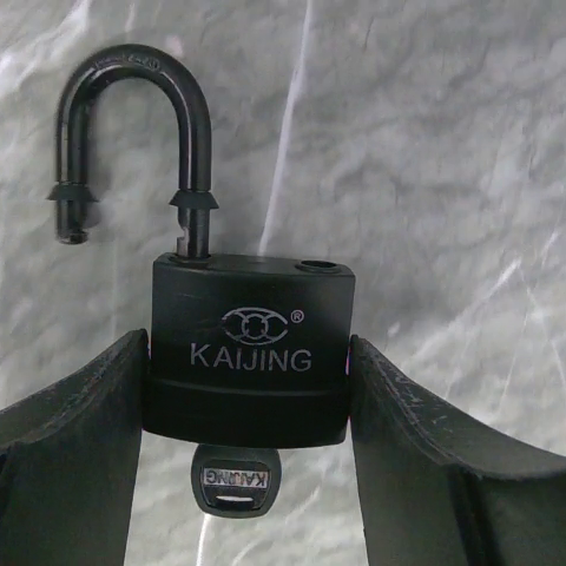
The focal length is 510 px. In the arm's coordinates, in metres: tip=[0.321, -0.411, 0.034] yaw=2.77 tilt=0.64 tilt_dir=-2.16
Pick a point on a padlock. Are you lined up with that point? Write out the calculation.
Padlock: pixel (245, 382)
Where the gripper would land if it went straight down: (253, 345)
Error right in the image ≈ -0.004 m
Error up in the image ≈ -0.001 m
Image right, in the arm's axes = (cos(yaw), sin(yaw)) = (cos(2.77), sin(2.77)) = (-0.932, 0.363)
Image up, in the arm's axes = (-sin(yaw), cos(yaw)) = (-0.363, -0.932)
Move = error right * image right + error up * image up = -0.004 * (-0.932, 0.363) + (-0.001) * (-0.363, -0.932) = (0.004, -0.001) m
Goal = tip + move = (0.321, -0.411) + (0.004, -0.001) = (0.325, -0.412) m
Distance to move = sqrt(0.004^2 + (-0.001)^2) = 0.004 m
Lined up (within 0.02 m)? 0.004 < 0.02, so yes
